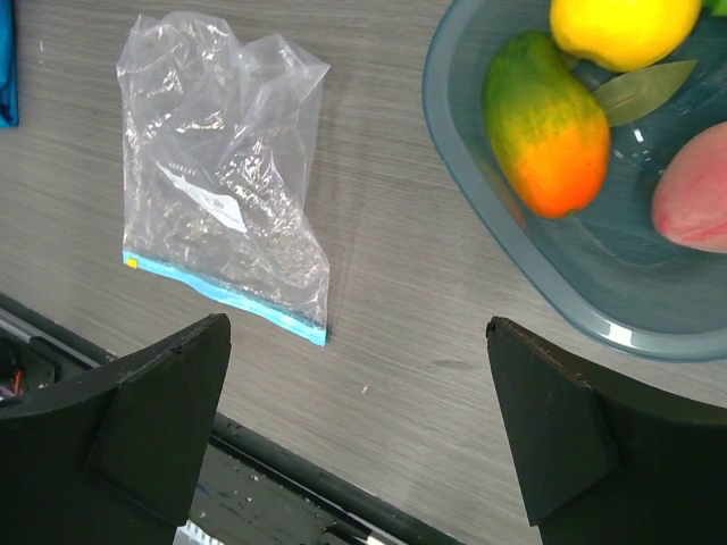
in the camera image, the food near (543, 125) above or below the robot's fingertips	above
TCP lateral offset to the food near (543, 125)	right by 10.6cm
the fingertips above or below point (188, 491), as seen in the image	above
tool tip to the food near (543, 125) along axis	14.9cm
